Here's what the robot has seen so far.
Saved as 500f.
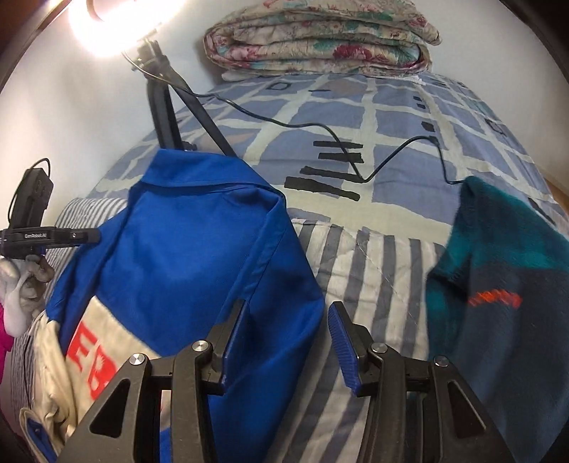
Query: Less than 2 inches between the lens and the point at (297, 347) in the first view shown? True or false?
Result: False
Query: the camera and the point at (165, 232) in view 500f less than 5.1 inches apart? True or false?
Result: False
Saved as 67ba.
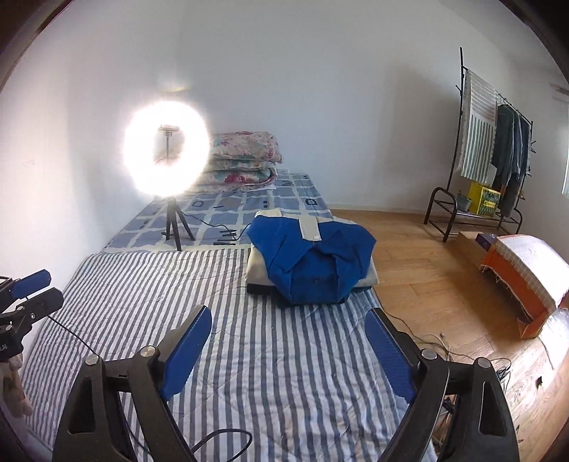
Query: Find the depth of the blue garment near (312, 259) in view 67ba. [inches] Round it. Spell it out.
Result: Nineteen inches
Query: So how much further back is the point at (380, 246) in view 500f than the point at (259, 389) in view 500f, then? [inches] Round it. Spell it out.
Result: Two inches
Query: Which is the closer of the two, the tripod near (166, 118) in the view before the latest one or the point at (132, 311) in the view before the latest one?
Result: The point at (132, 311) in the view before the latest one
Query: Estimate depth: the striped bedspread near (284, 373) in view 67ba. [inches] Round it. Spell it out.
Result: Fourteen inches
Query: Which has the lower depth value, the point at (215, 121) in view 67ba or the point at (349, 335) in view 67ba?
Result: The point at (349, 335) in view 67ba
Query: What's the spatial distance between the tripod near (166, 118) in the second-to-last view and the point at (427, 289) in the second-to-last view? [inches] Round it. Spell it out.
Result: Eleven inches
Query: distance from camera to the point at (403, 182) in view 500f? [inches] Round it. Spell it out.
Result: Eight inches
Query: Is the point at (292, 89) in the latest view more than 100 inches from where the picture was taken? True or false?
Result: False
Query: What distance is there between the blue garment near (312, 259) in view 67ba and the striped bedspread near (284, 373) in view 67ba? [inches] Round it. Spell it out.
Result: Ten inches
